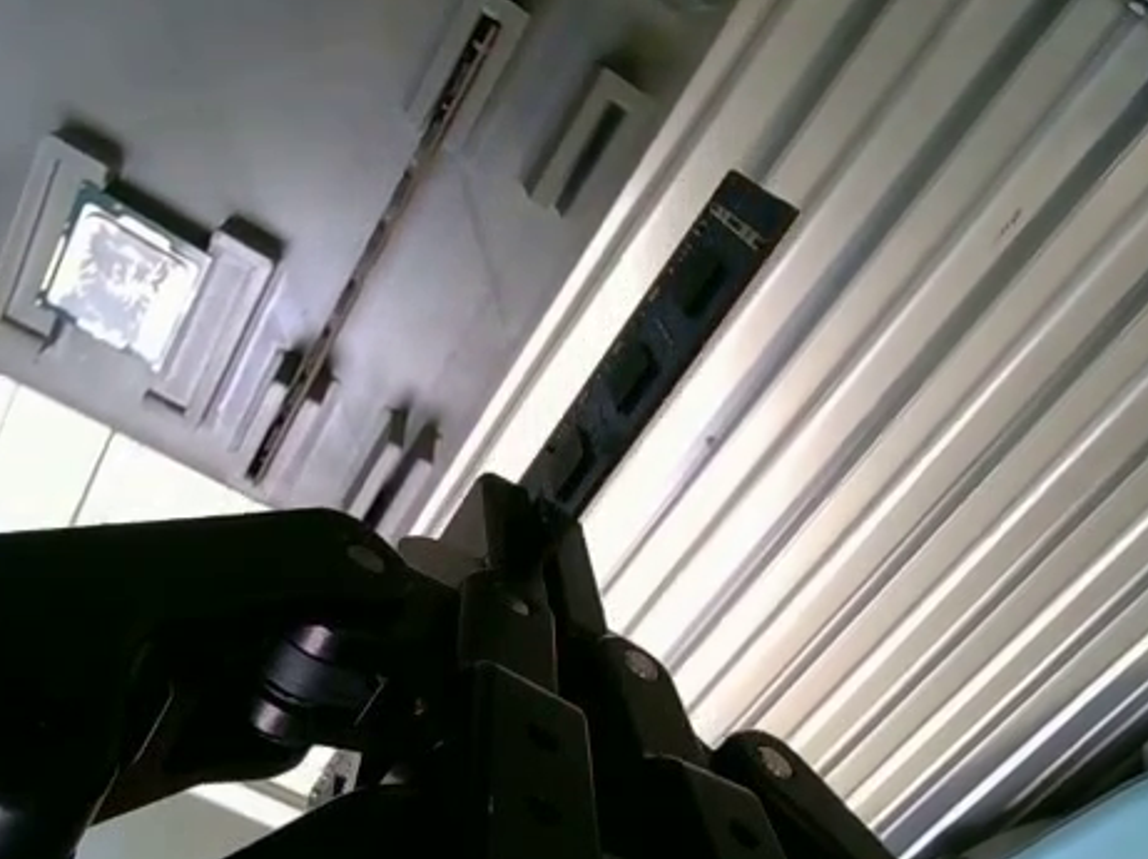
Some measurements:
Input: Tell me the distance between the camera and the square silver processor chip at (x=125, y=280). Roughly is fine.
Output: The z-distance from the camera to the square silver processor chip at (x=125, y=280) is 26 cm.
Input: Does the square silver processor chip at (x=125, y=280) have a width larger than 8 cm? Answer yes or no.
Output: No.
